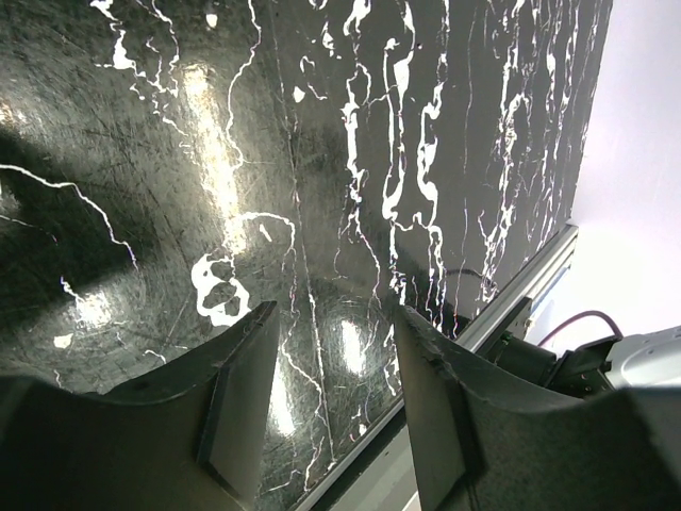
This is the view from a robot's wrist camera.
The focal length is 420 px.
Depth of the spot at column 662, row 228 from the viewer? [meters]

0.600 meters

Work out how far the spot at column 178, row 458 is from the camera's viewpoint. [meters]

0.061 meters

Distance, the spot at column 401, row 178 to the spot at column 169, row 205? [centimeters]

15.4 centimeters

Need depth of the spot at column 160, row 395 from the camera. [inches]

2.6 inches

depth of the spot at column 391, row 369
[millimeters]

331 millimeters

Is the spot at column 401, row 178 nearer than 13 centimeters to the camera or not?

nope

